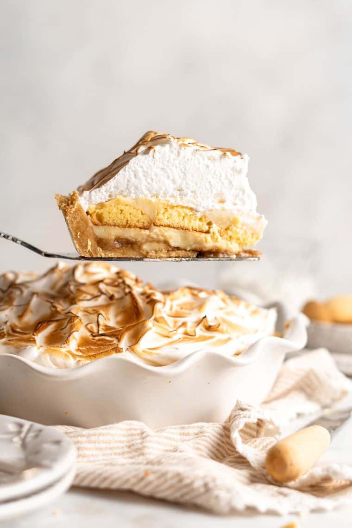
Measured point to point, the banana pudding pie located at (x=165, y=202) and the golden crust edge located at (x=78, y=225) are 54mm apart.
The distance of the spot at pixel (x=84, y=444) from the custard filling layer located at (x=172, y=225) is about 146mm.
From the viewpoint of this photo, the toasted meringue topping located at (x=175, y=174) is 568mm away.
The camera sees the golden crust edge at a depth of 573mm.
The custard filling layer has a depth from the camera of 572mm.
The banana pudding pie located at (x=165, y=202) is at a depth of 569mm.
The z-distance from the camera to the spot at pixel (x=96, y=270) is 624mm.
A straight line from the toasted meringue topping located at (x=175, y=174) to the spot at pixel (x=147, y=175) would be 17mm long.
